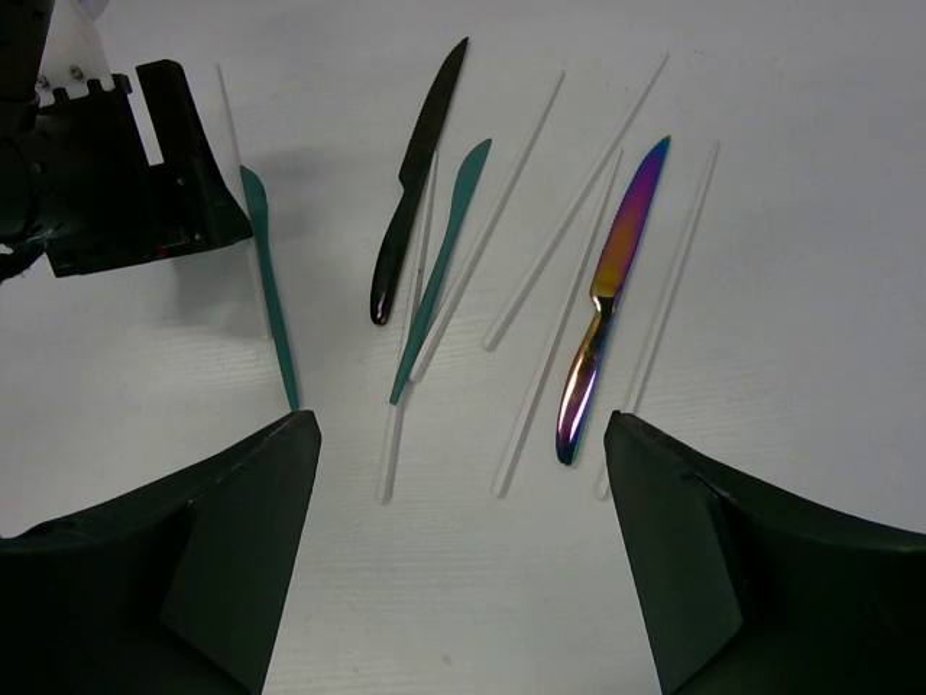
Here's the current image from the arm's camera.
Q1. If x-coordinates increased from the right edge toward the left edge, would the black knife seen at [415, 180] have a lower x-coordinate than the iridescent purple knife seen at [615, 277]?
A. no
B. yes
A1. A

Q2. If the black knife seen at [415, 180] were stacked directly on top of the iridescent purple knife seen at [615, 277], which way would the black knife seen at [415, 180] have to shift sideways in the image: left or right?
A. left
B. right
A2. B

